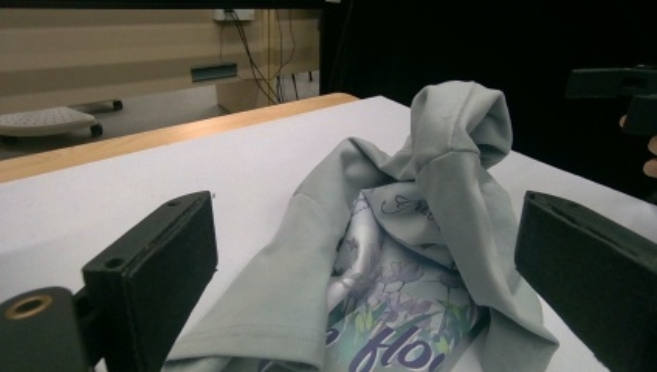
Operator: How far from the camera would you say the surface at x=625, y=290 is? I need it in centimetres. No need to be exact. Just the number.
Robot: 6
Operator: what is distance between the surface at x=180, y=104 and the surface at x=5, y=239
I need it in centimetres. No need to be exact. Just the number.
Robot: 195
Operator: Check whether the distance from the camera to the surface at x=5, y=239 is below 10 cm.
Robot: no
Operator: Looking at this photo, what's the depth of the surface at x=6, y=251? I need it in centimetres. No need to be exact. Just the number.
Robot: 26
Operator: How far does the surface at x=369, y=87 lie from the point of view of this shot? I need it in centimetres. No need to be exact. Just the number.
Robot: 126
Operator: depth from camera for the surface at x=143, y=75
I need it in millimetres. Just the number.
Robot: 1283
